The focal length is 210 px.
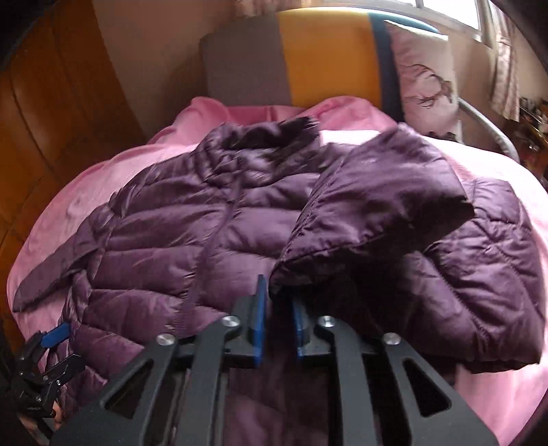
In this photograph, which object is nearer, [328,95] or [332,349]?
[332,349]

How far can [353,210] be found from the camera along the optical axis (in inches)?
3.44

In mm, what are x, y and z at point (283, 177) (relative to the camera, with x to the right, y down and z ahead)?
(12, -60, 233)

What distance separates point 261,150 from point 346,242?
0.768 ft

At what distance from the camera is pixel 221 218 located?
214 mm

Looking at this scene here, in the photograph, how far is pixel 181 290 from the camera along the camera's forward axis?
0.165 metres

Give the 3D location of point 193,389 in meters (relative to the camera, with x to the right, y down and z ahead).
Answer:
(-0.021, 0.043, 0.042)

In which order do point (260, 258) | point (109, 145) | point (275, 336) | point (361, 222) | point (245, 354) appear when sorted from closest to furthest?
point (245, 354)
point (361, 222)
point (275, 336)
point (260, 258)
point (109, 145)

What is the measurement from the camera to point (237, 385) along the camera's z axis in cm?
10.8

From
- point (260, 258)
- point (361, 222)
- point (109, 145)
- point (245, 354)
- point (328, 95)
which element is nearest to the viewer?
point (245, 354)

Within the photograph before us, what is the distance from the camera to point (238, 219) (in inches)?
8.13

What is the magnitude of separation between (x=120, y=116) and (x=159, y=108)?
1.040ft

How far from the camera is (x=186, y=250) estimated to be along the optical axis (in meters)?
0.192

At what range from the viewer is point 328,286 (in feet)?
0.415

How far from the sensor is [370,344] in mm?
63

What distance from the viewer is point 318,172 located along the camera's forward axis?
0.220m

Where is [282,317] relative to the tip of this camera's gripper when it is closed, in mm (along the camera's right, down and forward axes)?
(5, 19, -2)

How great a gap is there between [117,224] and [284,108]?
2.532 feet

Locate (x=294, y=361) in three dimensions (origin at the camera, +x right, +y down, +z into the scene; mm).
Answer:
(13, 80, 112)

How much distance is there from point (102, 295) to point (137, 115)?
1.609 m

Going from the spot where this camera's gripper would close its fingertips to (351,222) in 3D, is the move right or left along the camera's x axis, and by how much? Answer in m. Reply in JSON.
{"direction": "right", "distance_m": 0.032}

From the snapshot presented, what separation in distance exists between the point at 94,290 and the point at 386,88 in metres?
1.045

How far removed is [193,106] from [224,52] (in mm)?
294

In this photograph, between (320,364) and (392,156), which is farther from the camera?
(392,156)

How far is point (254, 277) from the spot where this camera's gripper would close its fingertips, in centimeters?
3.5

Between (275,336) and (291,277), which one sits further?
(275,336)

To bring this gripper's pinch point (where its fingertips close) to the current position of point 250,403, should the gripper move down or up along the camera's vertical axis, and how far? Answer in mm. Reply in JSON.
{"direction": "down", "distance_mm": 71}
